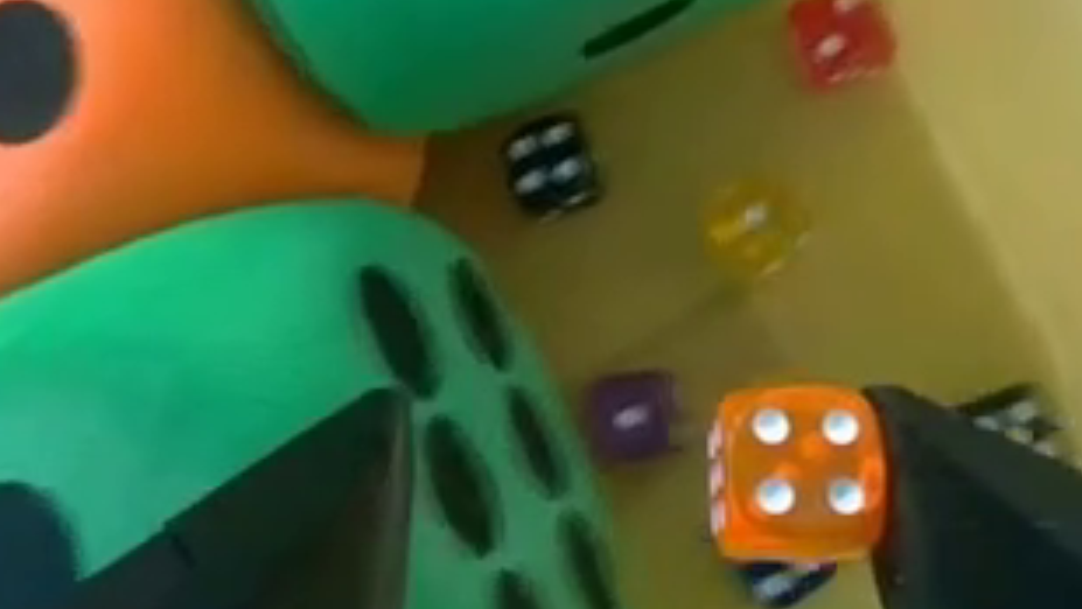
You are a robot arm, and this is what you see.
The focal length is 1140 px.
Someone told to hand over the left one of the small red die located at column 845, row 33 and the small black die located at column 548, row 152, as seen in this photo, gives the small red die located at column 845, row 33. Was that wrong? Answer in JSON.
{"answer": "yes"}

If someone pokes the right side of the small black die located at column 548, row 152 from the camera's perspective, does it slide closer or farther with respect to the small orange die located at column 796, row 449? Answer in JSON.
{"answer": "farther"}

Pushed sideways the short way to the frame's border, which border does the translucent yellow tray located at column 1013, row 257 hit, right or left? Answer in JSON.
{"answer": "right"}

